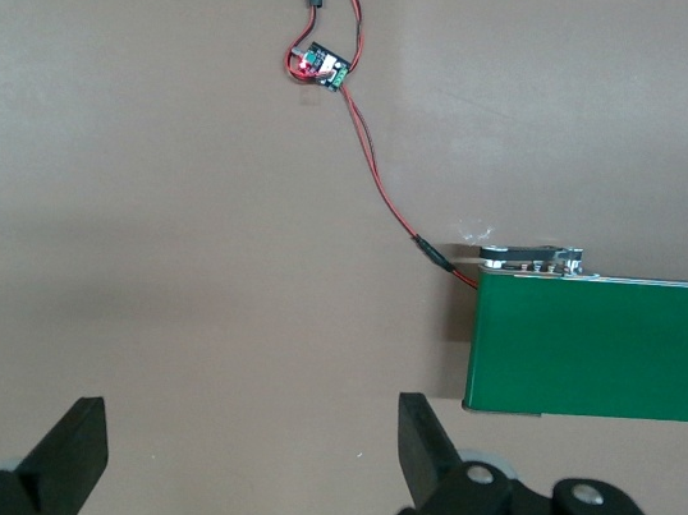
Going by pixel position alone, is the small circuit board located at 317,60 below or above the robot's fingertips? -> In the camera image, the small circuit board located at 317,60 is above the robot's fingertips.
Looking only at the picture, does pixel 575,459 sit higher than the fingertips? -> No.
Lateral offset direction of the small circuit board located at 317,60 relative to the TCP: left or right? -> Pretty sure it's right.
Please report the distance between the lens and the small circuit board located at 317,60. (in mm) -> About 534 millimetres from the camera.
